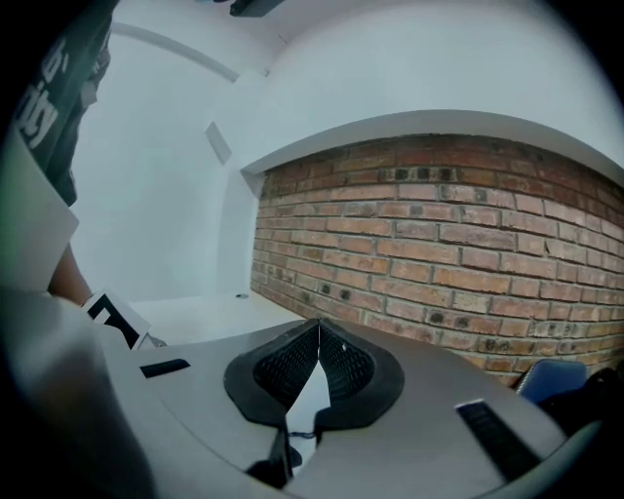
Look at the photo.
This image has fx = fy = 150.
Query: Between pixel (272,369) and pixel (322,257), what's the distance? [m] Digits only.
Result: 0.485
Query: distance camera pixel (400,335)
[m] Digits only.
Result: 0.368
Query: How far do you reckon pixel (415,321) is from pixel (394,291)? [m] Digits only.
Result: 0.108
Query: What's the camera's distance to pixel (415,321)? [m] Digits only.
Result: 0.350
